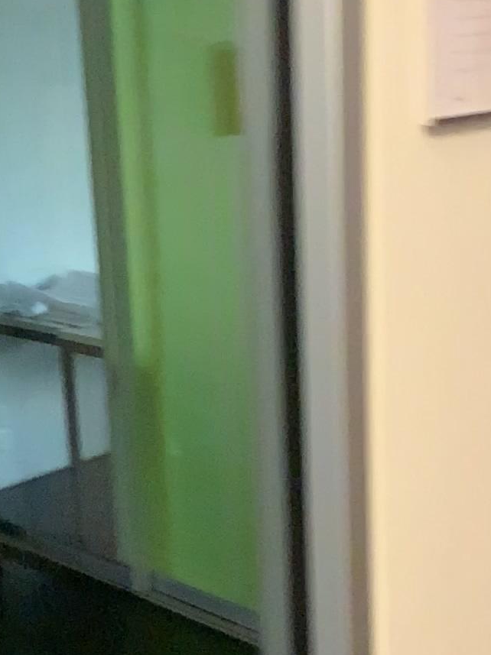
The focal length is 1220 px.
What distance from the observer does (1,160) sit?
14.7ft

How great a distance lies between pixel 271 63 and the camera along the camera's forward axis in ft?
2.86

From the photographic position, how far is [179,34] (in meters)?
3.20

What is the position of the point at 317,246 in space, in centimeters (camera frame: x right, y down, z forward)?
(5, -6, 85)

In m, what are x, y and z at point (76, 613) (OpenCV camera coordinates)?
(-0.50, 0.85, 3.58)

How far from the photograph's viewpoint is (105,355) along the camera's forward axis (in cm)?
354

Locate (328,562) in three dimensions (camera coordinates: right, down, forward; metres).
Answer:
(0.06, 0.17, 0.91)

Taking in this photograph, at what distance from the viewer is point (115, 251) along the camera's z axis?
344 centimetres

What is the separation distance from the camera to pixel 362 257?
86 centimetres

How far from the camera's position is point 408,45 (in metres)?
0.86

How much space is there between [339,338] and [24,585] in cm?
312

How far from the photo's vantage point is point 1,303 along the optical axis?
4.43m

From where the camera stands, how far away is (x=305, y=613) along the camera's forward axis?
0.94 m
